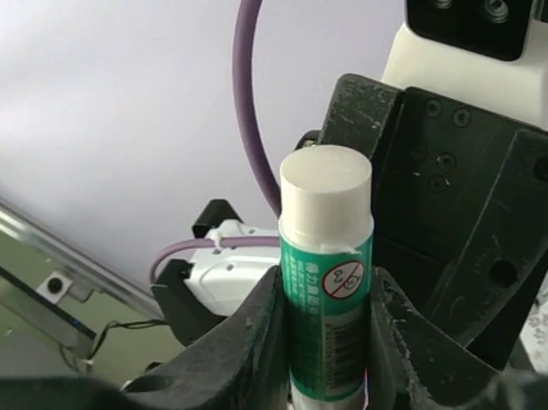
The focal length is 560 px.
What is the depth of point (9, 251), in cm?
89.0
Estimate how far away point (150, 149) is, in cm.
80.0
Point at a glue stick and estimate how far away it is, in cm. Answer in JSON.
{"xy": [327, 226], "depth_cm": 10.5}
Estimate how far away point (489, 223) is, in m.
0.160
